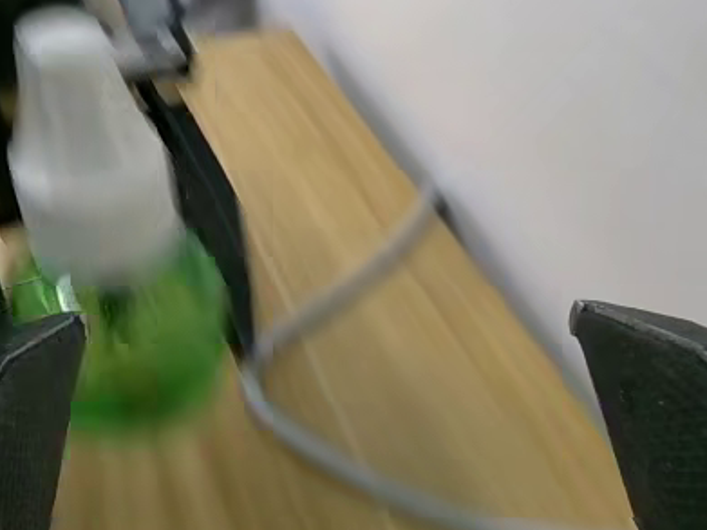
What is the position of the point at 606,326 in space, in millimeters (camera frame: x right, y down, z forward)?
(34, 8, 101)

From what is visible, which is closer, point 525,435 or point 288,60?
point 525,435

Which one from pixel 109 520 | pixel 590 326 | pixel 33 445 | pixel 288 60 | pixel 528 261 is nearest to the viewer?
pixel 33 445

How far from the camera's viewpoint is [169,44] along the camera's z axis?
0.18 m

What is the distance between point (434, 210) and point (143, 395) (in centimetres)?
31.6

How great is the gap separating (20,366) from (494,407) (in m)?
0.28

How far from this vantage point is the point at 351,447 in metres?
0.31

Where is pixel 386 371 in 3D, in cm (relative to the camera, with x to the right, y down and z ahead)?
(1.5, 5.1, 33.9)

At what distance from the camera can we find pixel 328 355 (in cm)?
34.3

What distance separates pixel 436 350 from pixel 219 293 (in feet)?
0.73

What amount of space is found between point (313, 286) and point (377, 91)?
197 millimetres

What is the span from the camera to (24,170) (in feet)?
0.38

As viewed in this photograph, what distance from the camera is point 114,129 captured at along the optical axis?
112 mm

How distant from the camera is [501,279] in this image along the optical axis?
39.4cm

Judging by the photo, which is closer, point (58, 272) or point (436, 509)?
point (58, 272)

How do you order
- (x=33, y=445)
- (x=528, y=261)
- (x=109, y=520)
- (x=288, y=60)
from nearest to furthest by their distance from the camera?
(x=33, y=445)
(x=109, y=520)
(x=528, y=261)
(x=288, y=60)

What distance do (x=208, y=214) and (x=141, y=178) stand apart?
4.8 cm

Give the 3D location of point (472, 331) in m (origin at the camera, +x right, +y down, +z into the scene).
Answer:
(0.059, 0.034, 0.362)

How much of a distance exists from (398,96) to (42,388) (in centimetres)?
42.4

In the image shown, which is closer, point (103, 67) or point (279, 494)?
point (103, 67)

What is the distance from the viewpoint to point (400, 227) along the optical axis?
16.59 inches

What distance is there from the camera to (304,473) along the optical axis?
0.29 metres

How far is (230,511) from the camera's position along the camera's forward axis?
28.1 centimetres
